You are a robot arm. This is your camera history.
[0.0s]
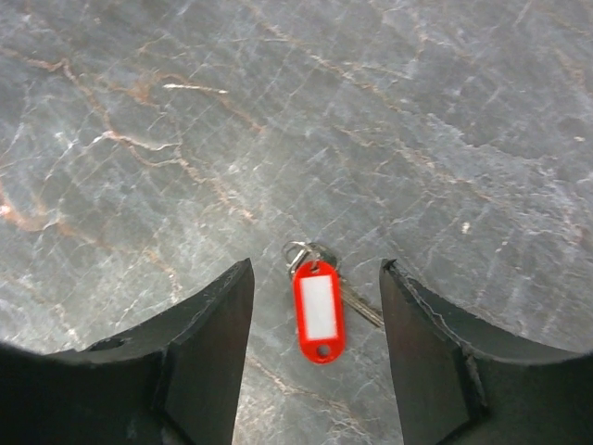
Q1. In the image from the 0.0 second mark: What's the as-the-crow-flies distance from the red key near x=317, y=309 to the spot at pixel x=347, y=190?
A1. 6.0 centimetres.

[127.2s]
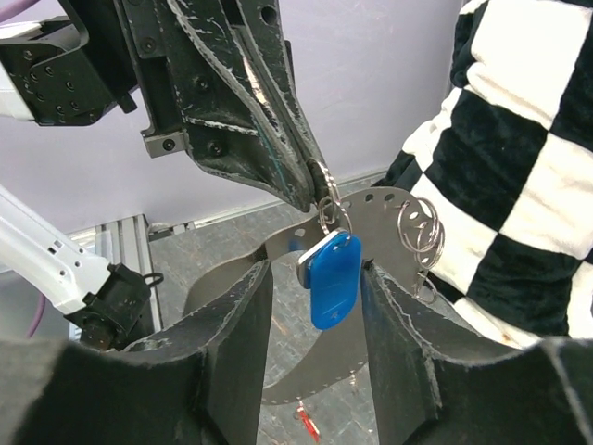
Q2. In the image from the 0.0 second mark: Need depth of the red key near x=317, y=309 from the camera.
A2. 18.9 centimetres.

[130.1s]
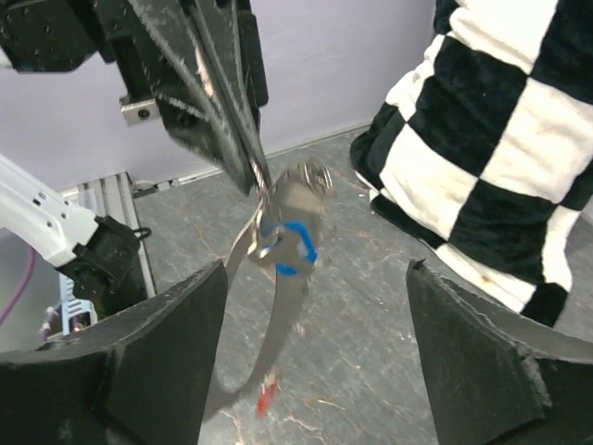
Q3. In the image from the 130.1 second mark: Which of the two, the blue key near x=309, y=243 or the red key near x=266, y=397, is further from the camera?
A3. The red key.

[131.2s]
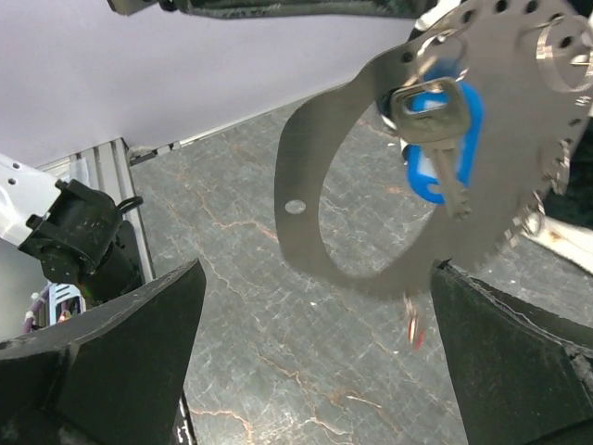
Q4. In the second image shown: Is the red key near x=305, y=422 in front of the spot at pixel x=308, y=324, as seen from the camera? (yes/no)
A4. Yes.

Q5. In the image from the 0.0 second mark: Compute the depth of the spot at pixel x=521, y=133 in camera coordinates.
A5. 19.6 centimetres.

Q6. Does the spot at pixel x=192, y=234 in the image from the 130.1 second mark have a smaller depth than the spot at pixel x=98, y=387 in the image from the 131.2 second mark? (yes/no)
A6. No.

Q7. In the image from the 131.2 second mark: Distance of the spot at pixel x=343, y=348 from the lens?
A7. 42.0 centimetres.

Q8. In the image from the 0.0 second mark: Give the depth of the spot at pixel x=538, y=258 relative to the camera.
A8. 18.8 centimetres.

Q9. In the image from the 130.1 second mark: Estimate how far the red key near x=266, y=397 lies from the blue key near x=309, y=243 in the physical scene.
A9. 37.6 centimetres.

